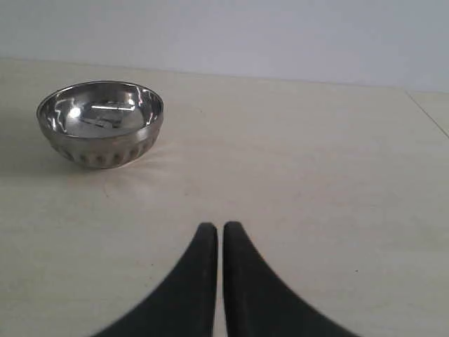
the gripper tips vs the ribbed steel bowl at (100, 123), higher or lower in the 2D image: lower
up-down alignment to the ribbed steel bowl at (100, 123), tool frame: 4.4 cm down
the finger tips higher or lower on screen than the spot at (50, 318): higher
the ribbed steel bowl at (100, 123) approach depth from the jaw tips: 32.0 cm
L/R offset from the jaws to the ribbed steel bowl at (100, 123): 15.0 cm left
